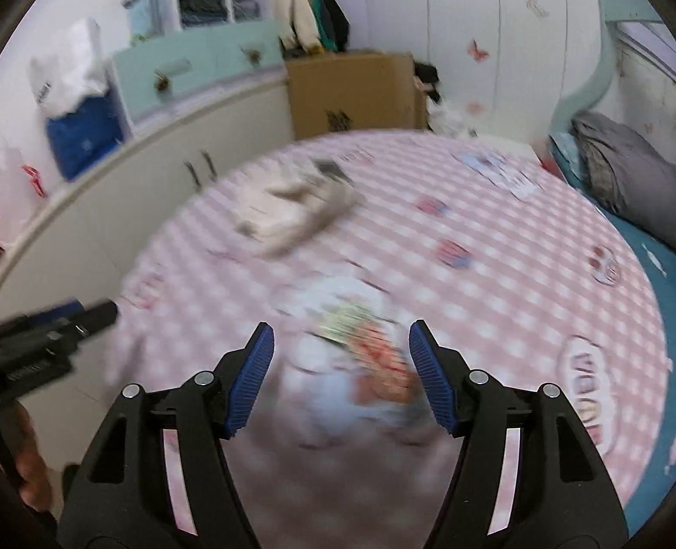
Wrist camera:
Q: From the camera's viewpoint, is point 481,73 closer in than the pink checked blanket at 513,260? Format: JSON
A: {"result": false}
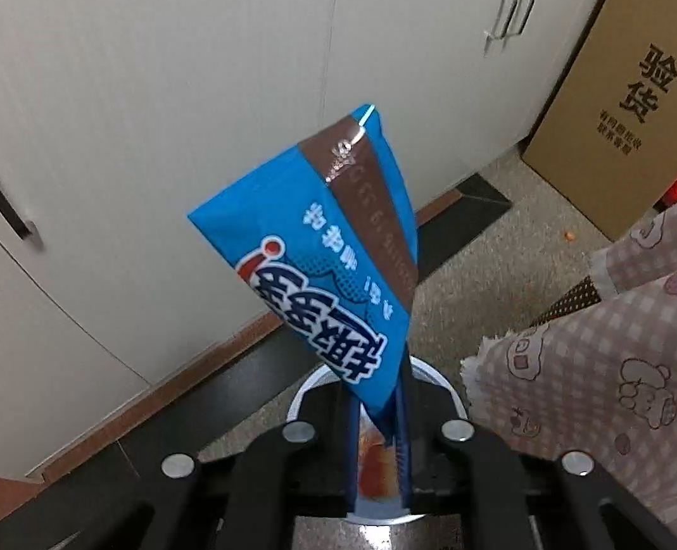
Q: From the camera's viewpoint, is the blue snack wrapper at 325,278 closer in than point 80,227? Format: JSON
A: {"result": true}
